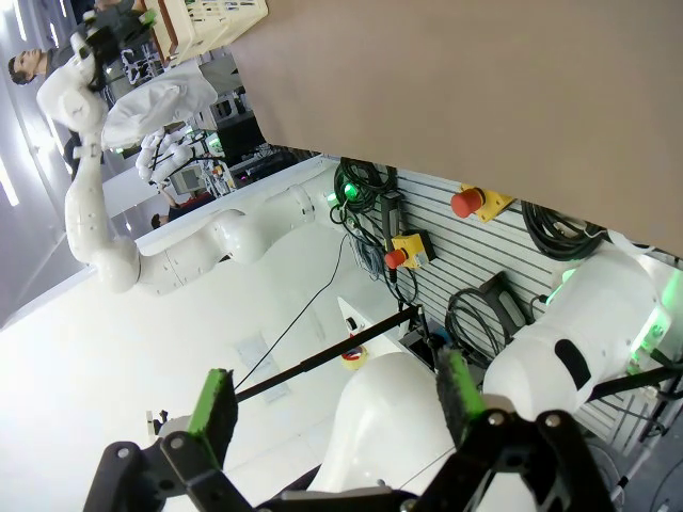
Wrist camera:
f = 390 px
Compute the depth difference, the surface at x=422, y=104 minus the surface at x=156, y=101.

-46.0 inches.

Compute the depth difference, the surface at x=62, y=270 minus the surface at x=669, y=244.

100.6 inches.

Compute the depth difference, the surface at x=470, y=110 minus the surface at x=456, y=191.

-11.9 inches.

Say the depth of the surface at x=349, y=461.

14.1 inches.

